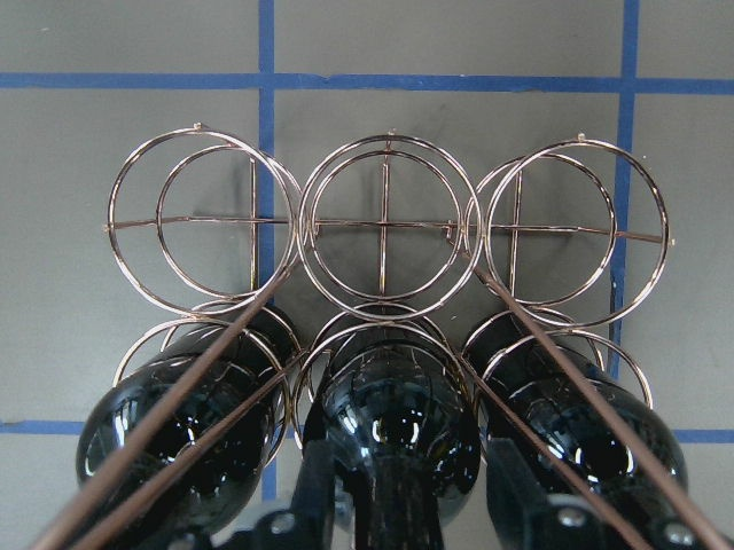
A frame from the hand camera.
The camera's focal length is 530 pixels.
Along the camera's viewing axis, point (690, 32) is 13.4 inches out.
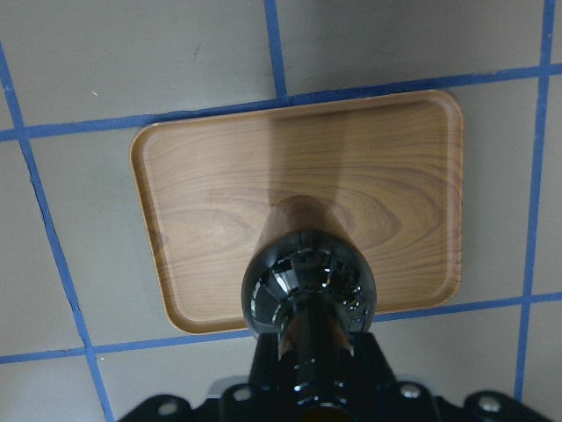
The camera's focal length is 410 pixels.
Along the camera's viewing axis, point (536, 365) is 18.8 inches out.
